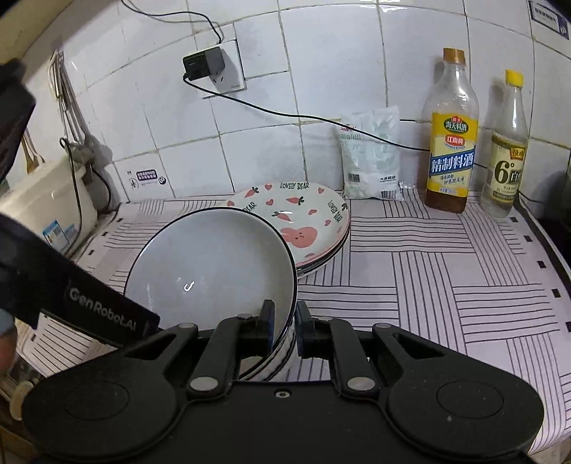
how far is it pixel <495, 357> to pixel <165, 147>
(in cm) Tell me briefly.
Best guess: 62.3 centimetres.
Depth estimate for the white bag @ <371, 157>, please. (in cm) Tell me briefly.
Around 37.0 centimetres.
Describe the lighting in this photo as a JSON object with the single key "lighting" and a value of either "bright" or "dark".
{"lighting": "bright"}
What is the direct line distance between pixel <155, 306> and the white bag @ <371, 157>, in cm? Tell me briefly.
About 35.1 centimetres.
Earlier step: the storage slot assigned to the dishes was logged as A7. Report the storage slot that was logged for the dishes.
Slot A7
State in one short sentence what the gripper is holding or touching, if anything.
The gripper appears to be holding a round white dish with a dark rim.
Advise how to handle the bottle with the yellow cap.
Grip it gently around the body and keep it upright so that it doesn't tip or spill.
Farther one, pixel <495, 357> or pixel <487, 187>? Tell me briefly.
pixel <487, 187>
